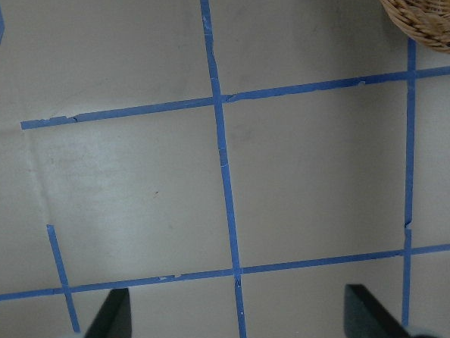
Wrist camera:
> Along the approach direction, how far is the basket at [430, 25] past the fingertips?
About 21.0 cm, forward only.
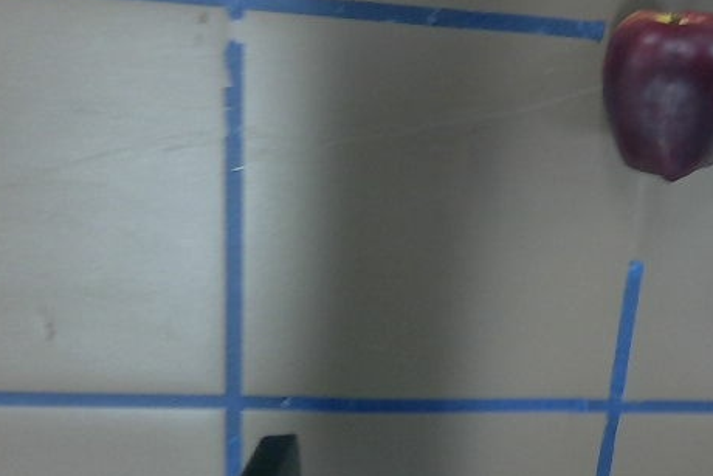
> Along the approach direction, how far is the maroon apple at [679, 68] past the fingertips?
About 19.8 cm, forward only.
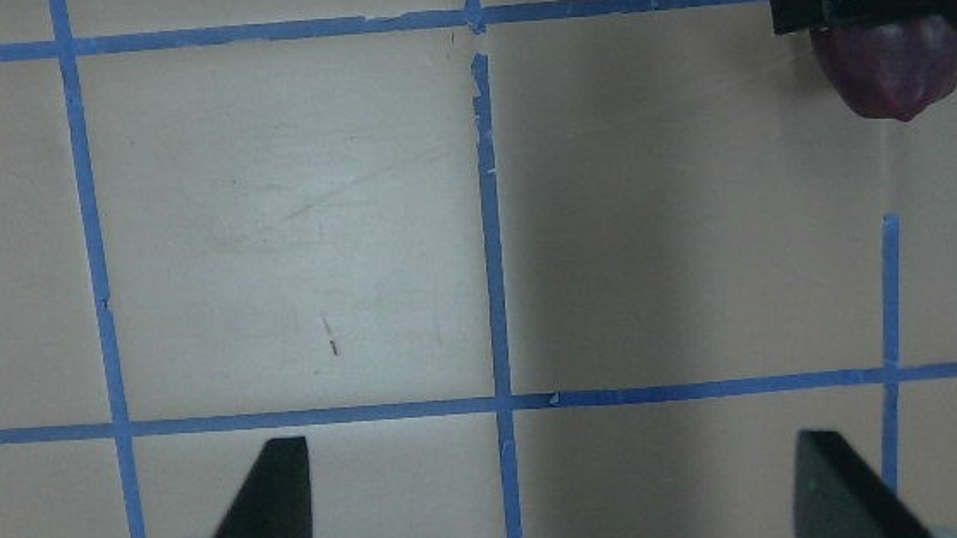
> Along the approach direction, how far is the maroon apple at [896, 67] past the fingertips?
About 25.5 cm, forward only.
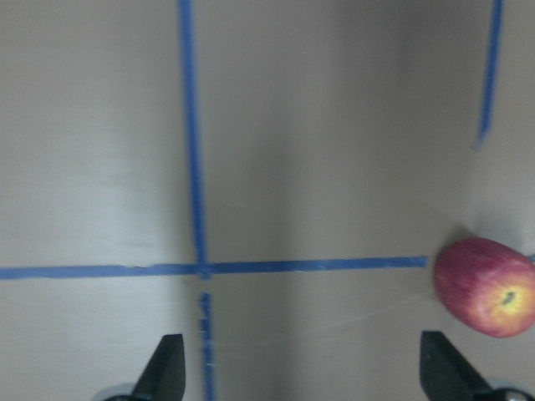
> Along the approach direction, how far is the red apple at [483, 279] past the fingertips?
About 13.9 cm, forward only.
